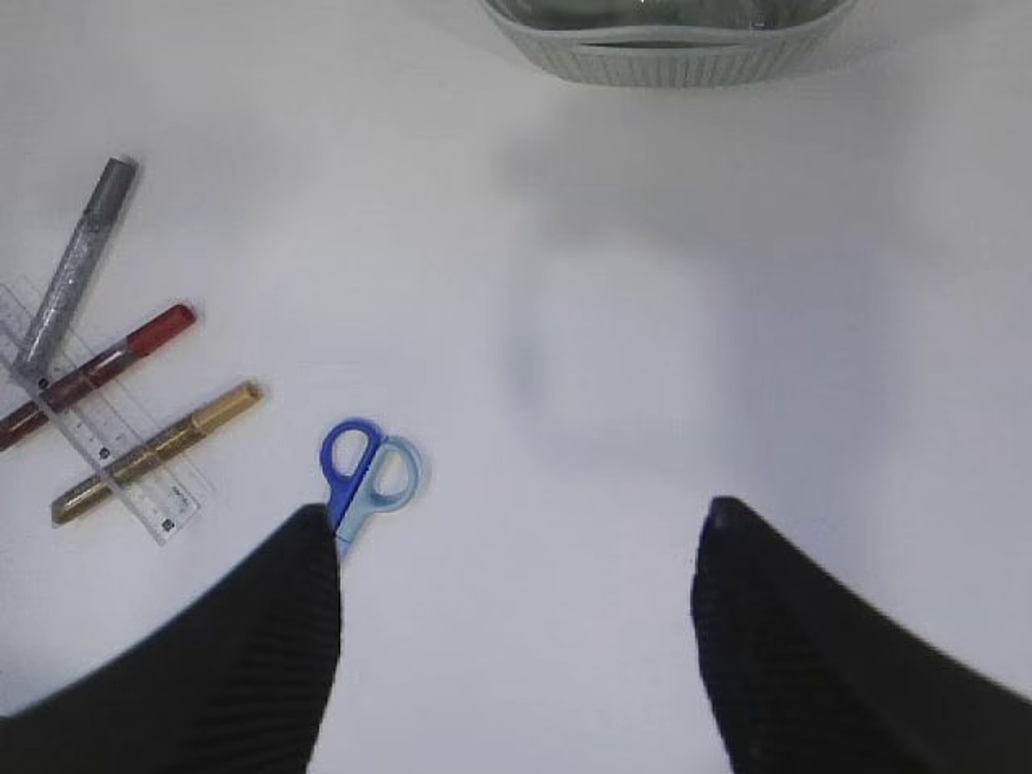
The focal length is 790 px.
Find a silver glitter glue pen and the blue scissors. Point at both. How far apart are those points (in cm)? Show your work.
Silver glitter glue pen: at (49, 329), depth ~ 42.1 cm
Blue scissors: at (357, 499), depth ~ 39.0 cm
Difference in the image plane ~ 18.8 cm
Depth difference = 42.1 - 39.0 = 3.1 cm
Distance = sqrt(difference in the image plane**2 + depth difference**2) = sqrt(18.8**2 + 3.1**2) = 19.1 cm
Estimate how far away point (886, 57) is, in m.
0.353
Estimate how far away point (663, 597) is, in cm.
36.7
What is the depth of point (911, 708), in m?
0.068
